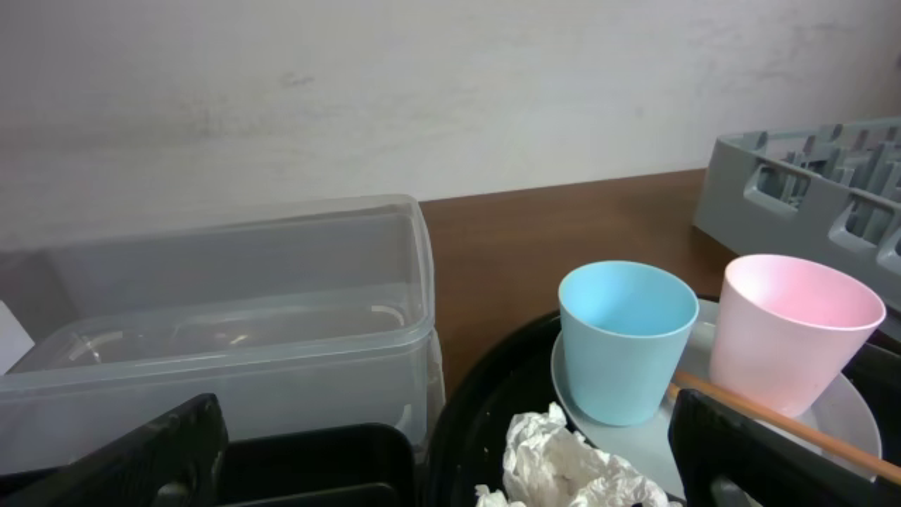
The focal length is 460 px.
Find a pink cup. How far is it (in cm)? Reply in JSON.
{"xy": [796, 331], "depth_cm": 24.3}
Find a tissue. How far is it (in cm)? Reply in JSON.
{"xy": [565, 458], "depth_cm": 22.7}
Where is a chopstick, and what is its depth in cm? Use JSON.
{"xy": [789, 421], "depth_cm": 27.1}
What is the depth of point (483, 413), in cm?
30.4
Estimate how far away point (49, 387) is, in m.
0.222
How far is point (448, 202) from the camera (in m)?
0.625
